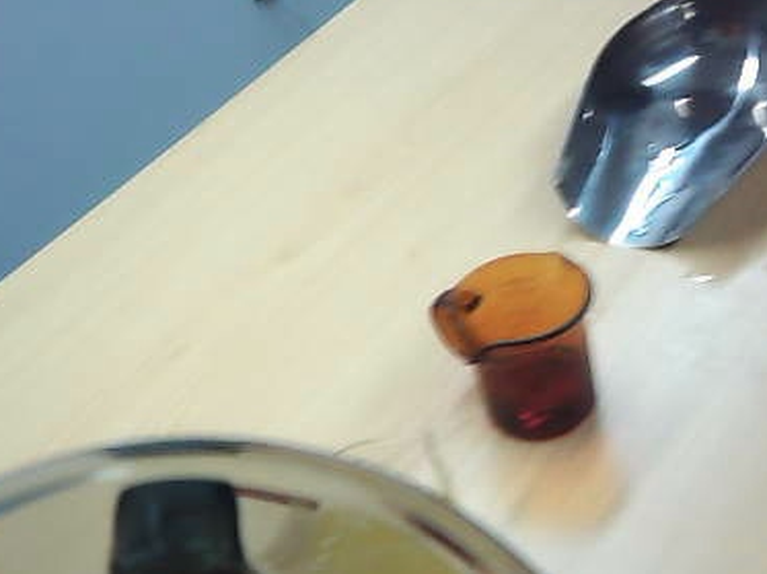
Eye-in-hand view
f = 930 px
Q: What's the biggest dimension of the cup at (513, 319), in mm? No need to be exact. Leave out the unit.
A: 77
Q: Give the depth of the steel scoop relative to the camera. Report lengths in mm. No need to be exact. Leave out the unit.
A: 521
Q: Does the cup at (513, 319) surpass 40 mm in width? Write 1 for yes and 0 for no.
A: 1
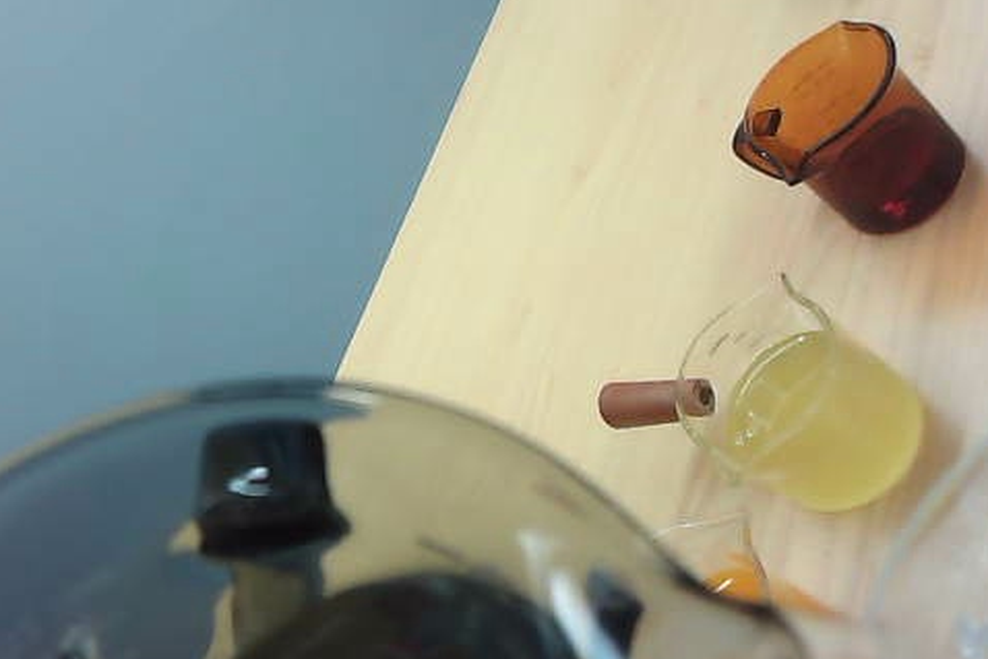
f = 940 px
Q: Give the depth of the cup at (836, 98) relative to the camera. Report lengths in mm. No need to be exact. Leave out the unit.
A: 369
